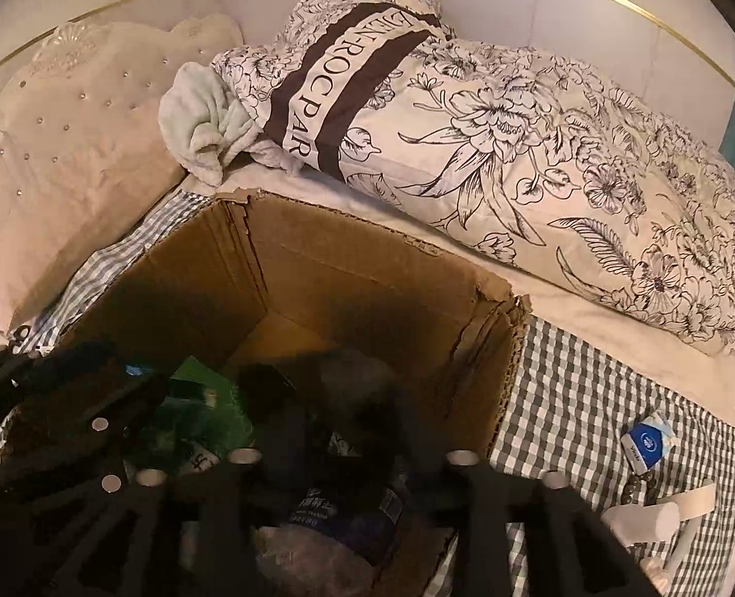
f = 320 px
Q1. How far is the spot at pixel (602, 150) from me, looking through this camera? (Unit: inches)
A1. 11.5 inches.

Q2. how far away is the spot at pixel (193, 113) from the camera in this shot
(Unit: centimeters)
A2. 44.5 centimeters.

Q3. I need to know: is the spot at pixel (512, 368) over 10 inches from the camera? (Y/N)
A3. N.

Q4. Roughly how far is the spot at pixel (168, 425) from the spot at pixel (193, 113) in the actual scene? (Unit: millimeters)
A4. 554 millimeters.

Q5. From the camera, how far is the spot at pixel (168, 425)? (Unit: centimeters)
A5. 14.2 centimeters.

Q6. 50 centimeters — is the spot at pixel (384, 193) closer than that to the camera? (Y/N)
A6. Y.

